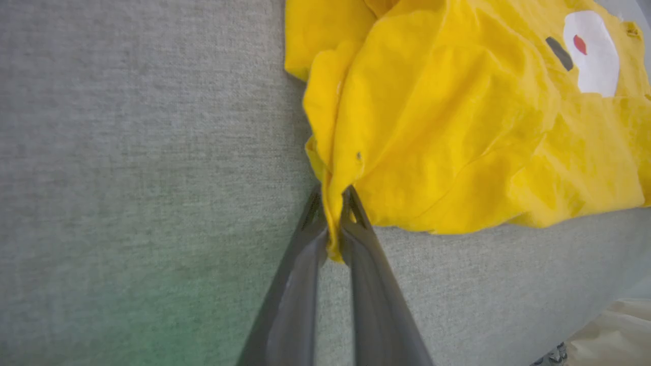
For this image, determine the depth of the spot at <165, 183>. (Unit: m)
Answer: About 0.084 m.
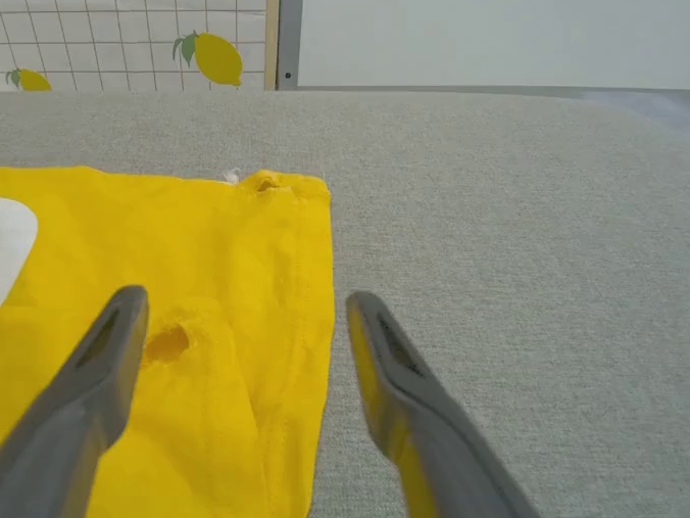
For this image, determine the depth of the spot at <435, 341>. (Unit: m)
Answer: About 0.218 m.
